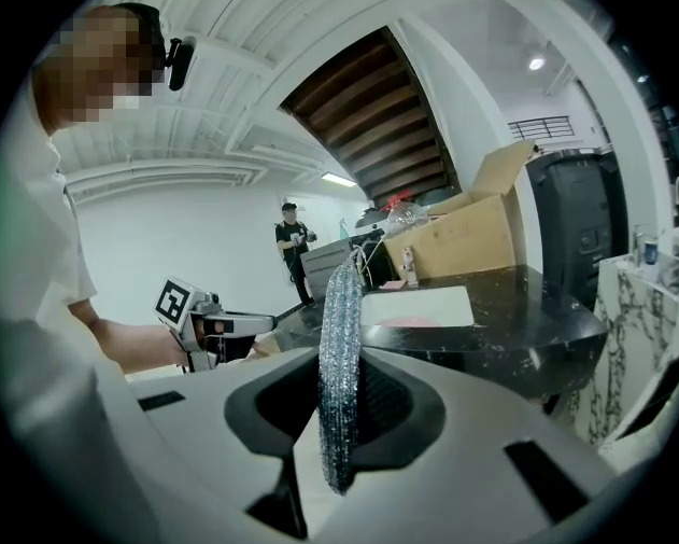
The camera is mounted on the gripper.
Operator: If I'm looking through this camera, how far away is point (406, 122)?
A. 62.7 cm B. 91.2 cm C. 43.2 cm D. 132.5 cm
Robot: D. 132.5 cm
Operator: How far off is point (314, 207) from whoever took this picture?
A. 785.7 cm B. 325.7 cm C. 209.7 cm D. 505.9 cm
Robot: B. 325.7 cm
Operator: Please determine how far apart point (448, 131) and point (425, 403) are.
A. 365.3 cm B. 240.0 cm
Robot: B. 240.0 cm
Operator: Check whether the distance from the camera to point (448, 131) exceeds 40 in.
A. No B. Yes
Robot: B. Yes
